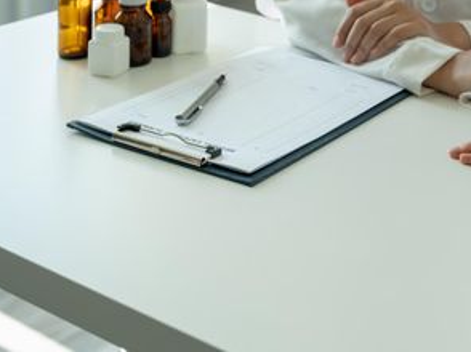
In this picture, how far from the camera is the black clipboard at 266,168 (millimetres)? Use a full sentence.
The black clipboard at 266,168 appears at a camera distance of 1589 mm.
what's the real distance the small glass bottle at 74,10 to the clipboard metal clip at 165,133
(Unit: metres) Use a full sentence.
The clipboard metal clip at 165,133 lies at a distance from the small glass bottle at 74,10 of about 0.253 m.
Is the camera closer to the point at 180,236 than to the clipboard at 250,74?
Yes
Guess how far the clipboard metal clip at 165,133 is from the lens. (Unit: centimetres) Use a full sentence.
The depth of the clipboard metal clip at 165,133 is 164.0 cm.
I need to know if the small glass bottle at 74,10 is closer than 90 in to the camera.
Yes
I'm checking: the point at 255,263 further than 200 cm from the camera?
No
